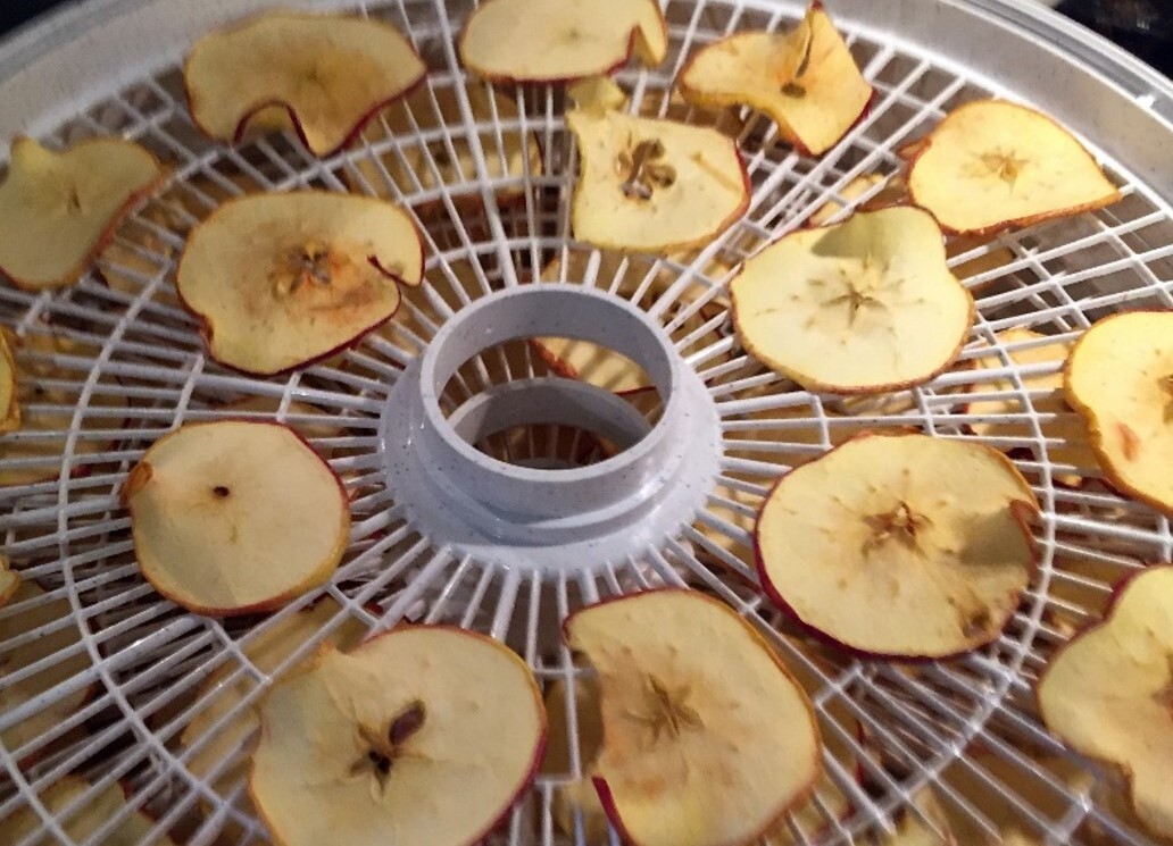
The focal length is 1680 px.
If I'm looking through this camera, how far away is the apple slice with red skin at (399, 740)? Answer: Depth: 35.8 centimetres.
Could you estimate how far the apple slice with star-shaped core at (899, 545) is from the camera? Answer: 38.8 centimetres, roughly.
Who's closer to the camera, the surface at (205, 27) or the gray plastic center hub? Answer: Pretty sure it's the gray plastic center hub.
